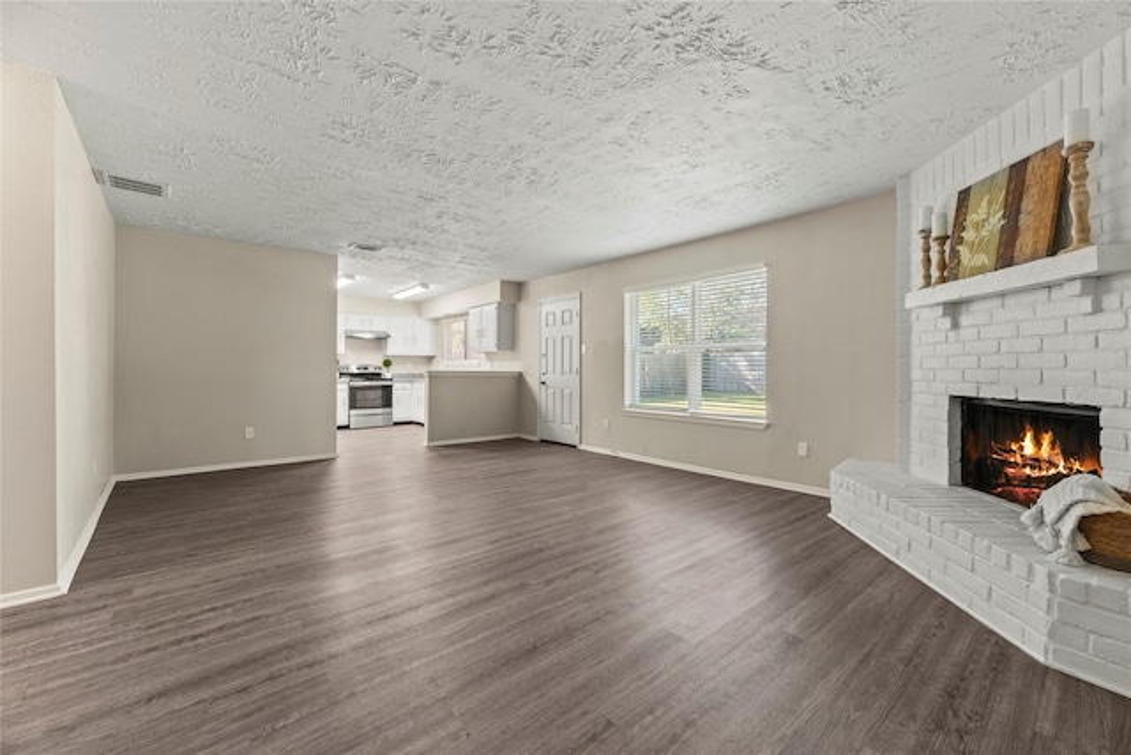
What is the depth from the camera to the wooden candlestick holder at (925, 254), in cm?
309.0
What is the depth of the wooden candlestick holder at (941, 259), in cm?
298.0
